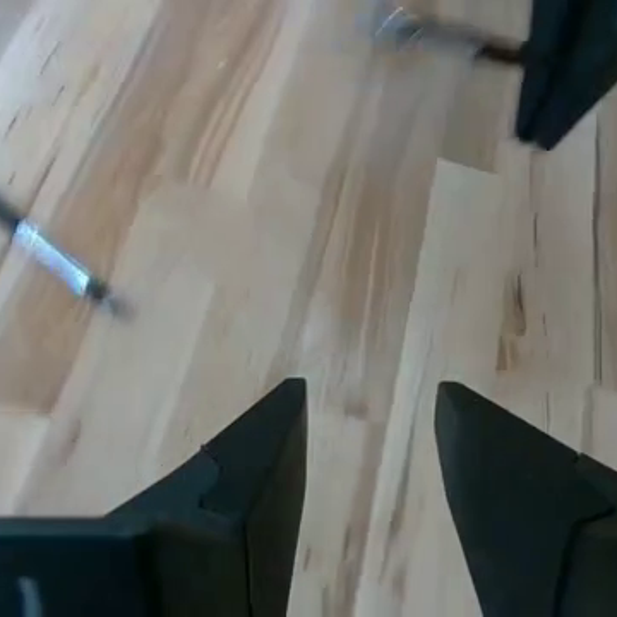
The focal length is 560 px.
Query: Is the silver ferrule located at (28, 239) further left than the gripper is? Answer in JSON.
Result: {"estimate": true}
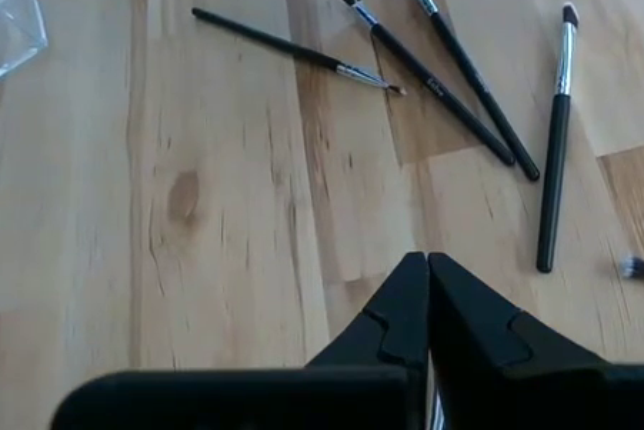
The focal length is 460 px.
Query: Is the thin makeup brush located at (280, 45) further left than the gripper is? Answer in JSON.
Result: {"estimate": true}
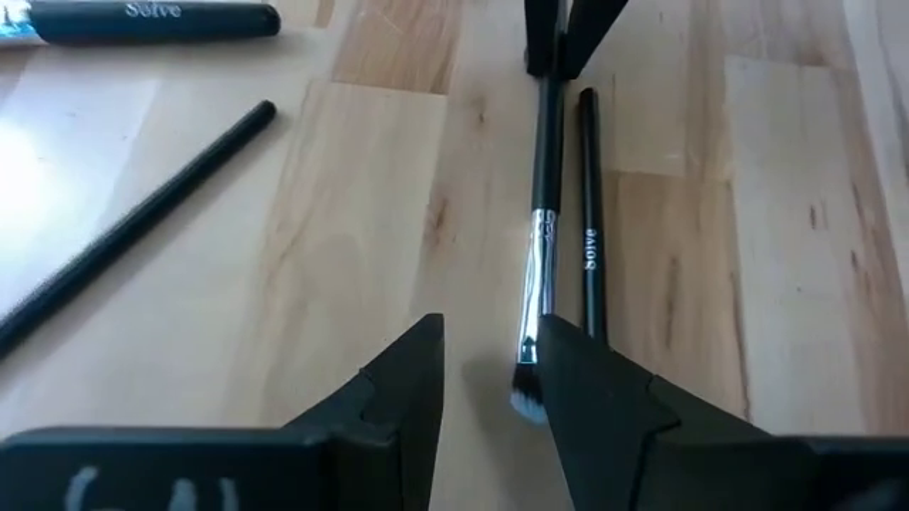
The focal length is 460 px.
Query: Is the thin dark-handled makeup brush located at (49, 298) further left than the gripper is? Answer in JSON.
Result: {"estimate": true}
